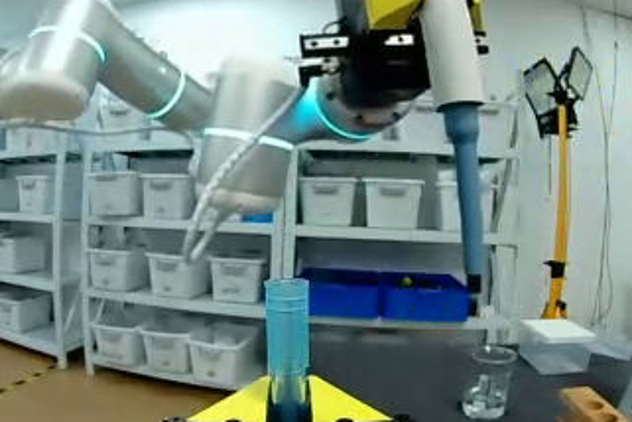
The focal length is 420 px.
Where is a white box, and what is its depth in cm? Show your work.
Location: (325, 194)
Endpoints: (303, 200), (354, 202)
Size in pixels = √((354 - 303)² + (202 - 200)²) = 51 px
Physical size ≈ 24.8 cm
Depth = focal length · physical size / size in pixels = 420 · 24.8 / 51 = 204.2 cm
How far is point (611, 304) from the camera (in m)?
2.106
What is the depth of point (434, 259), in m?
2.409
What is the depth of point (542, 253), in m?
2.238
